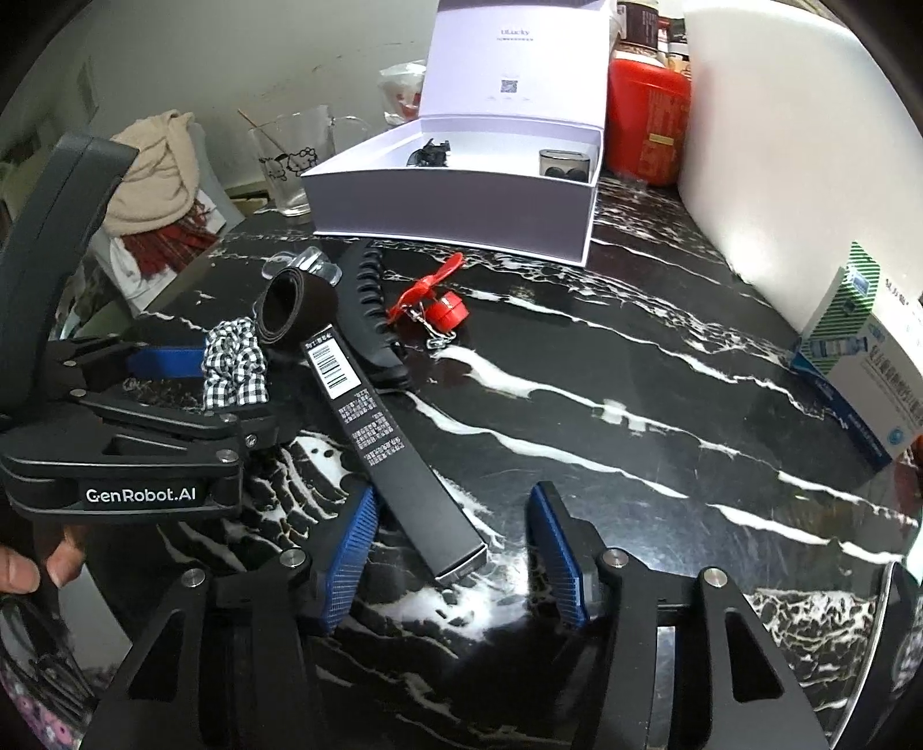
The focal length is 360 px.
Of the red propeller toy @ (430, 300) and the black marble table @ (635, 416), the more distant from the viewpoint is the red propeller toy.
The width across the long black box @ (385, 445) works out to 1.8 cm.
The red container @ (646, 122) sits 25.5 cm from the camera.
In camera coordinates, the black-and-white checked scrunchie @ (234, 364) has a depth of 15.2 cm.
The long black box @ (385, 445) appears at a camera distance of 11.7 cm.
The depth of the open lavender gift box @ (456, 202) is 21.1 cm.
